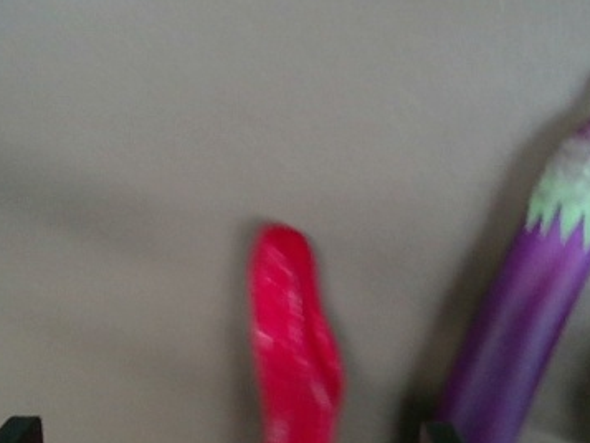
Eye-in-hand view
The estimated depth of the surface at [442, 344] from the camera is 0.33 metres.
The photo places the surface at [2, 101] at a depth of 0.29 metres.
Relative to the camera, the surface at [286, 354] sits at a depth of 0.29 metres.
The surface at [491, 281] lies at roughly 0.30 metres from the camera.
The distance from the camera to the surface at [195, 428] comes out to 0.33 metres.
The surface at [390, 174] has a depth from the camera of 0.30 metres.
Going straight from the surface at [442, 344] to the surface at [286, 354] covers 0.09 metres.
